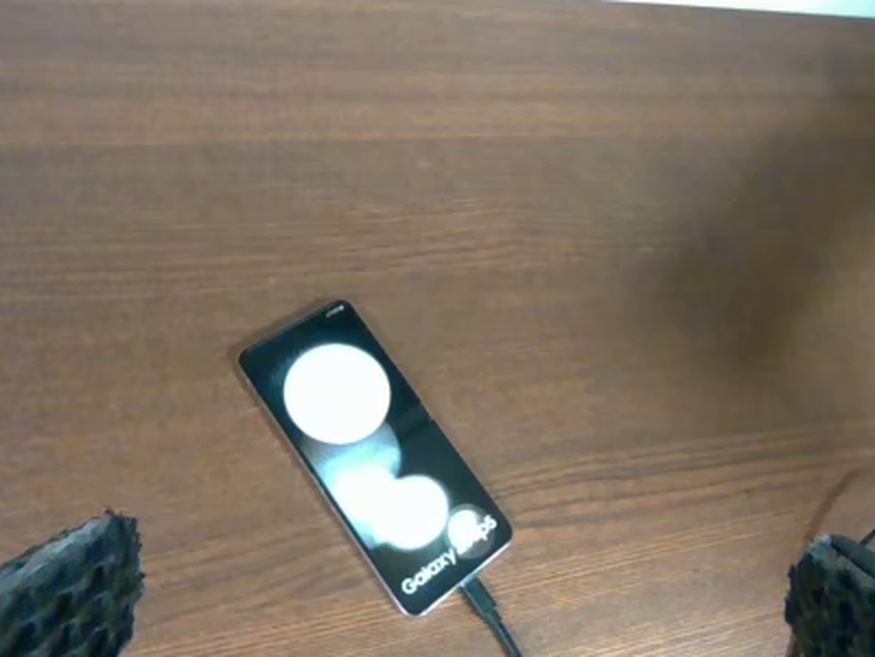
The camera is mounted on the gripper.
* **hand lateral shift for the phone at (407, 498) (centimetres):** left 3.8
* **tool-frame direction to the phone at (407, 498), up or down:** down
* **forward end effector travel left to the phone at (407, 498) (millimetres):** 221
